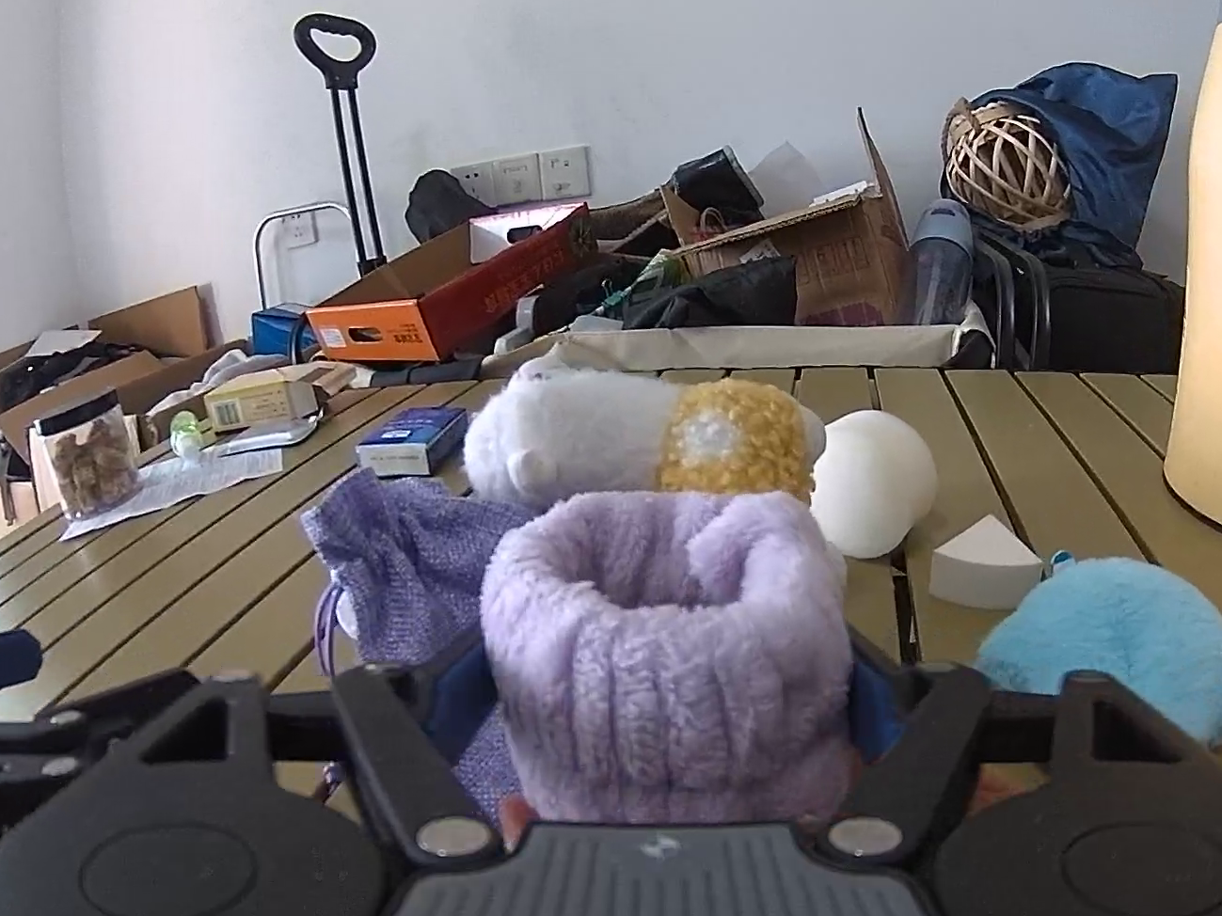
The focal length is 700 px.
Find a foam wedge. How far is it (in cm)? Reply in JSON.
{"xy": [982, 564], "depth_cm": 24.4}
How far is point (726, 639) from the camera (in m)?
0.101
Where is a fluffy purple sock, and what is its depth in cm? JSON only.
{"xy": [662, 635], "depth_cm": 10.2}
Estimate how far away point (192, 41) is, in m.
1.118
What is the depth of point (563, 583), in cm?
11.6
